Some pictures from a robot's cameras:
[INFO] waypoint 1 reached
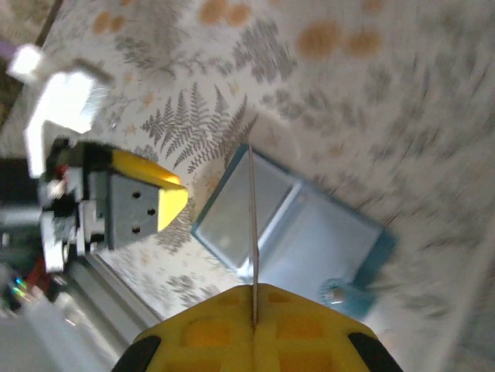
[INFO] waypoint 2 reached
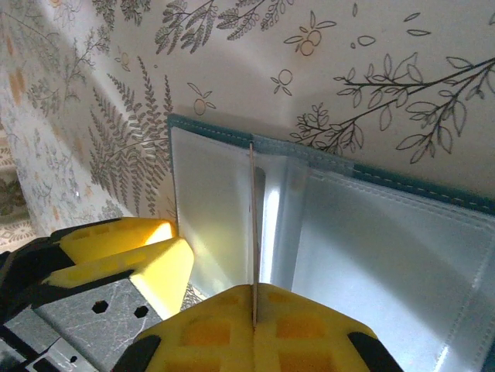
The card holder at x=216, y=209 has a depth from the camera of 150 millimetres.
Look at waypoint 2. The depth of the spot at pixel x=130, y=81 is 186 millimetres.
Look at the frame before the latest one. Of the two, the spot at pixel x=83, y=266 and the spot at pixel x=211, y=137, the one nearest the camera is the spot at pixel x=211, y=137.
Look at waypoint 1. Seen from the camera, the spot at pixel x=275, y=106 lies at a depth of 288 millimetres.
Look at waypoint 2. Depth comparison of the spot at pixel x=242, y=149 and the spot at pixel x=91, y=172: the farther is the spot at pixel x=91, y=172.
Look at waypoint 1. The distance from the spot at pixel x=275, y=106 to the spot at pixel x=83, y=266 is 300 millimetres.
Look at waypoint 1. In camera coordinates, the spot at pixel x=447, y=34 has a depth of 230 millimetres.
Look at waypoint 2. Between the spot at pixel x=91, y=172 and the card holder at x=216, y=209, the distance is 175 millimetres.
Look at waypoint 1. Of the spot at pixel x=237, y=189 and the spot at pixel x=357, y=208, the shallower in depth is the spot at pixel x=357, y=208.
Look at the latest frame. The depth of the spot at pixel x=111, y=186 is 245 millimetres.
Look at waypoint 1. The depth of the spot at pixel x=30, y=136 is 189 millimetres.
